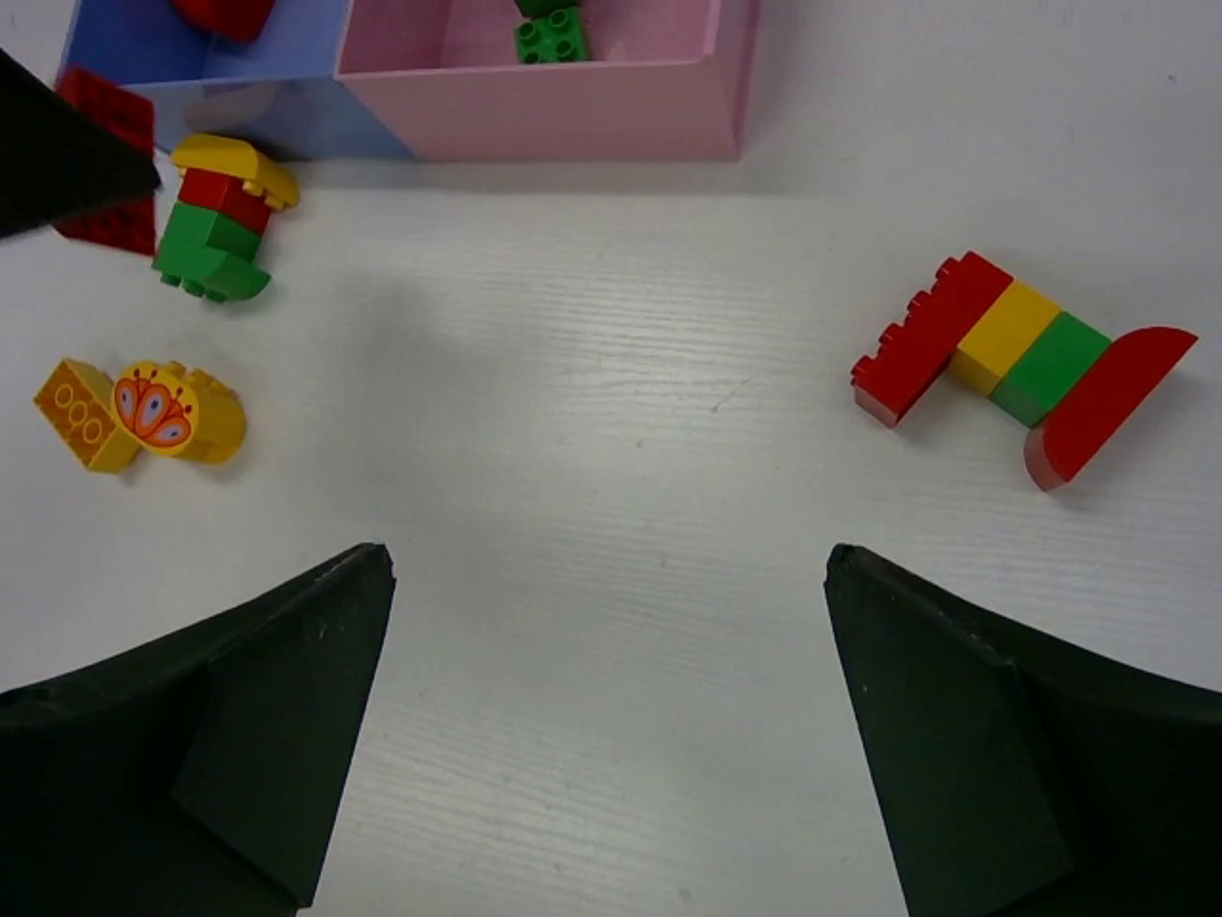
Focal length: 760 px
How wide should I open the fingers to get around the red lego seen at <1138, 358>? about 19 mm
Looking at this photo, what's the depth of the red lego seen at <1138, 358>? about 247 mm
